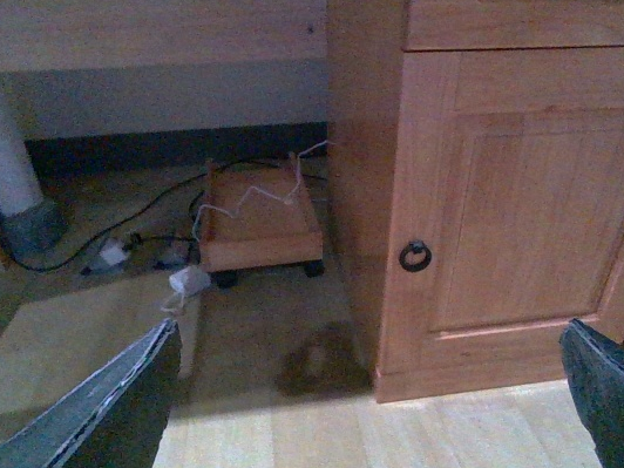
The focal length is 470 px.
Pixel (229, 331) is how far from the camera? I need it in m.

0.899m from the camera.

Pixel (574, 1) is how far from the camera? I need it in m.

0.436m from the camera.

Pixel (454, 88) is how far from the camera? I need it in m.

0.469m from the camera.

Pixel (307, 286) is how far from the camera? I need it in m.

1.009m from the camera.

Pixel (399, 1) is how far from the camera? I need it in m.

0.447m from the camera.

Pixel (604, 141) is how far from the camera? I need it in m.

0.526m from the camera.

